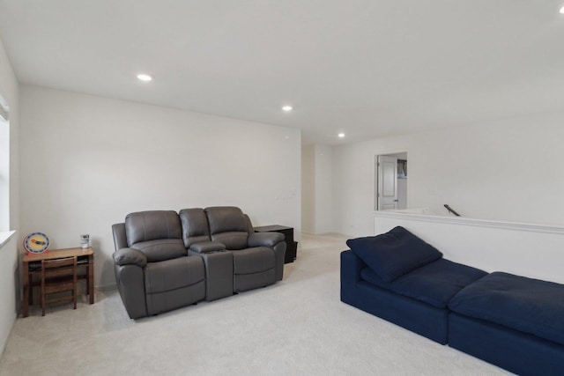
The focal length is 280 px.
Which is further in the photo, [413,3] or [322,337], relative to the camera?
[322,337]

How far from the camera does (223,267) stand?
3.26 metres

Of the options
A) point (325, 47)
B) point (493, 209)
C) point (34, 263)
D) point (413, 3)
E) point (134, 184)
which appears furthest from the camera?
point (493, 209)

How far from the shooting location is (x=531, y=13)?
1.89 m

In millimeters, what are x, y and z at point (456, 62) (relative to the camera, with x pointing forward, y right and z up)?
(2650, 1634, 1169)

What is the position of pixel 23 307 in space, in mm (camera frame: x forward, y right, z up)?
(2830, -2580, -1195)

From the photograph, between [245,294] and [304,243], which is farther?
[304,243]

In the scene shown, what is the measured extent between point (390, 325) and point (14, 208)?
380 cm

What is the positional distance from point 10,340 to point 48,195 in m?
1.58

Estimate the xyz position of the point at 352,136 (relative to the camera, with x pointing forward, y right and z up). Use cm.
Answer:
(637, 157, 117)

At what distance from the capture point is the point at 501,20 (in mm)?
1971

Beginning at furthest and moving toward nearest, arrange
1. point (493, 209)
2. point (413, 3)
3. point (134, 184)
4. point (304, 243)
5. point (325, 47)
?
point (304, 243) → point (493, 209) → point (134, 184) → point (325, 47) → point (413, 3)

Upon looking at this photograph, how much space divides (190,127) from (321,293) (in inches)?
119

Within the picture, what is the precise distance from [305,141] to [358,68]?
14.2ft

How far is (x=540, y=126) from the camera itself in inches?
172

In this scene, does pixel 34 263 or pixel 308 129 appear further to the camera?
pixel 308 129

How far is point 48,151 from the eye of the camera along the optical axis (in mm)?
3332

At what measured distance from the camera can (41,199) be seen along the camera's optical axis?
3.29 metres

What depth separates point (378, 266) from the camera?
2781 mm

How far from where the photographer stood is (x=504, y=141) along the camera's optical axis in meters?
4.72

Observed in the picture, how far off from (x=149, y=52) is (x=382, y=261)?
2.88 meters

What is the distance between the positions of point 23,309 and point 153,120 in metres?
2.59

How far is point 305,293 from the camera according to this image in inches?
136
